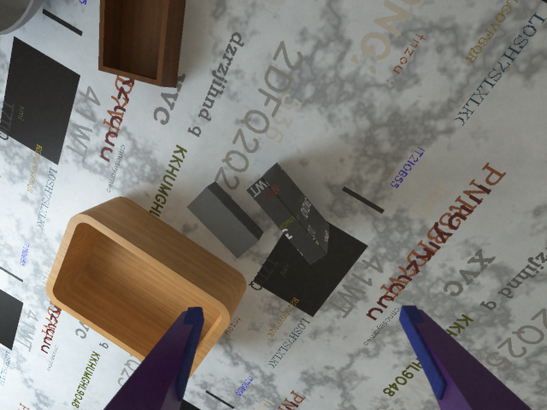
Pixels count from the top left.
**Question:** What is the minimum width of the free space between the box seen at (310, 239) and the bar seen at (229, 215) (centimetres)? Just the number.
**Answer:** 4.0

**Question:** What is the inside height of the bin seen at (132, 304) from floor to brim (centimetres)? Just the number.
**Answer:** 4.6

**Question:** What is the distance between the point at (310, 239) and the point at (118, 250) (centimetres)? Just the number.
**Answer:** 22.6

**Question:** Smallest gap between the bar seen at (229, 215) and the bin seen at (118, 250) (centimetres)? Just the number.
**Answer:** 2.6

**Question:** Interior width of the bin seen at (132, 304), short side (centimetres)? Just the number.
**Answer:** 10.5

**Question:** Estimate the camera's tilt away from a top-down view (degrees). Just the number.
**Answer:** 22

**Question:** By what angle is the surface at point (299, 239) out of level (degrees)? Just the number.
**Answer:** 0

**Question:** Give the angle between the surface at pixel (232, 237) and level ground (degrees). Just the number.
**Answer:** 0

